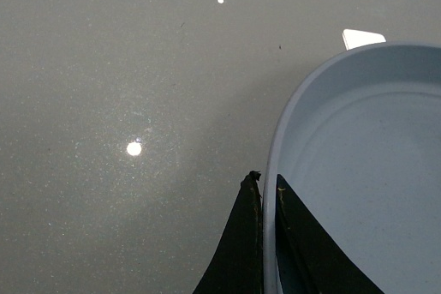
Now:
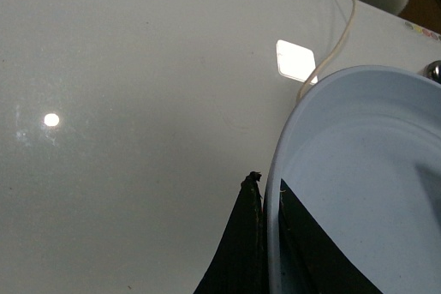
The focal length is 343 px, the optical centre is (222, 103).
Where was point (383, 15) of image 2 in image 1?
out of view
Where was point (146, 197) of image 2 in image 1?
out of view
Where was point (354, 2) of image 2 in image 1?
out of view
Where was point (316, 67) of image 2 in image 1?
out of view
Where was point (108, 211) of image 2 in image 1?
out of view
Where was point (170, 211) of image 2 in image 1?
out of view
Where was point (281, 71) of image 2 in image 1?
out of view
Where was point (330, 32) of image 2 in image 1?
out of view
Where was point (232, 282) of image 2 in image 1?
on the gripper
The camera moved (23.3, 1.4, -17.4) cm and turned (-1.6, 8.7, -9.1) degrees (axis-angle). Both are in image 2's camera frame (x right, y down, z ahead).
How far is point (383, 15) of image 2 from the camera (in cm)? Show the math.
In image 1: out of view, so can't triangulate
Depth ≈ 77.4 cm
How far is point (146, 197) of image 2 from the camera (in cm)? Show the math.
In image 1: out of view, so can't triangulate
Depth ≈ 33.2 cm
